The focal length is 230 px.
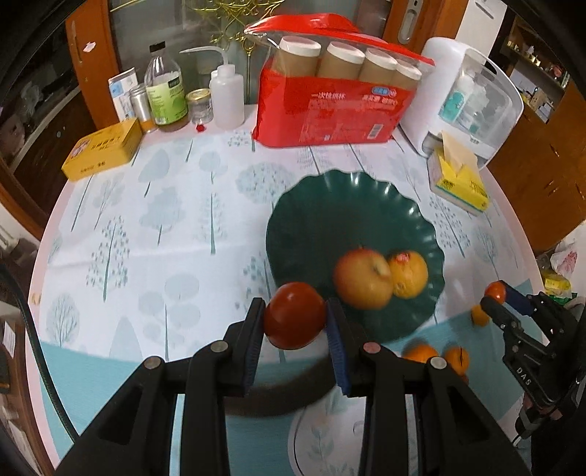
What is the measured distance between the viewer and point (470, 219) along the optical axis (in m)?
0.35

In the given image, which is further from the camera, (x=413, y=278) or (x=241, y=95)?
(x=241, y=95)

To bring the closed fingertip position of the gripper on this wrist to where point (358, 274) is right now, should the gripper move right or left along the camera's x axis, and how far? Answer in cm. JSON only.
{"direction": "right", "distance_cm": 6.2}

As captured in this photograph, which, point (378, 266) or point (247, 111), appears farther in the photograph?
point (247, 111)

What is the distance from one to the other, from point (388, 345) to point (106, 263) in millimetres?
382

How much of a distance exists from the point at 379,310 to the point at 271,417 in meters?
0.17

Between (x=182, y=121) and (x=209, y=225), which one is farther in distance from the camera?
(x=182, y=121)

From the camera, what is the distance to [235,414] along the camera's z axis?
0.16 metres

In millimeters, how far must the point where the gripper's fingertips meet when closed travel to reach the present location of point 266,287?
122

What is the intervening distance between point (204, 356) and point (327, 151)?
381 millimetres

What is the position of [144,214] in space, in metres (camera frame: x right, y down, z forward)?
(-0.213, -0.049, 0.274)

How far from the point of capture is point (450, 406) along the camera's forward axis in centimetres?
4.0

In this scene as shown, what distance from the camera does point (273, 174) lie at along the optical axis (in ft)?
1.08

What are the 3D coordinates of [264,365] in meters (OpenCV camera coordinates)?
(-0.028, 0.121, 0.210)

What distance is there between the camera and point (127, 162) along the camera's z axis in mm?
320

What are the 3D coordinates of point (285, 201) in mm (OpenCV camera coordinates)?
(-8, -58, 276)

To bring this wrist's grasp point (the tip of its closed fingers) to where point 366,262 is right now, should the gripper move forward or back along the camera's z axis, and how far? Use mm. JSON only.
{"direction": "forward", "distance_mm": 75}

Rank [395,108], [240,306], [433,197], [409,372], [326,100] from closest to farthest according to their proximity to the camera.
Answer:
1. [409,372]
2. [240,306]
3. [326,100]
4. [395,108]
5. [433,197]

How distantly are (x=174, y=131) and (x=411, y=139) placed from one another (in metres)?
0.51

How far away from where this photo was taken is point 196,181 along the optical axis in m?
0.31

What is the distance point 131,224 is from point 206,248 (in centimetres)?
13.2

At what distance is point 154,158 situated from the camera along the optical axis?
32.9 centimetres

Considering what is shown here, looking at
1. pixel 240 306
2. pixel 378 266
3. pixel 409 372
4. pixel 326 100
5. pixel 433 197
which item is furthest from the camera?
pixel 433 197

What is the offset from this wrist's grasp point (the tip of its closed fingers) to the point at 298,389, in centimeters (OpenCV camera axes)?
(0.6, 9.5, 4.8)

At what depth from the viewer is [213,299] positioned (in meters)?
0.23

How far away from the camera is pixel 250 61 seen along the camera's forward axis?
0.37 metres

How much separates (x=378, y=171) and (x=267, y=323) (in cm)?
35.4
